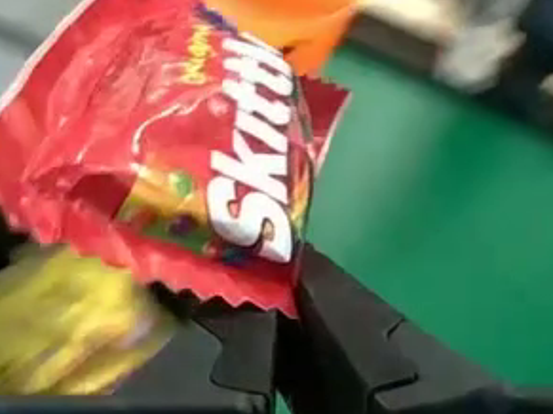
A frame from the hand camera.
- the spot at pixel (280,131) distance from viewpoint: 3.8 inches.
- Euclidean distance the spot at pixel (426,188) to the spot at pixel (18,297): 15.6 inches.
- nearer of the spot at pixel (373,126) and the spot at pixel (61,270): The spot at pixel (61,270).
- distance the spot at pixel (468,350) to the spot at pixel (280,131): 18.7 inches.
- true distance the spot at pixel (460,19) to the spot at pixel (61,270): 23.3 inches.
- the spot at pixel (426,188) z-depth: 24.3 inches.
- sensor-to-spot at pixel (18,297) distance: 15.0 inches.
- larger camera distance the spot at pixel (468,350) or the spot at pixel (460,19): The spot at pixel (460,19).
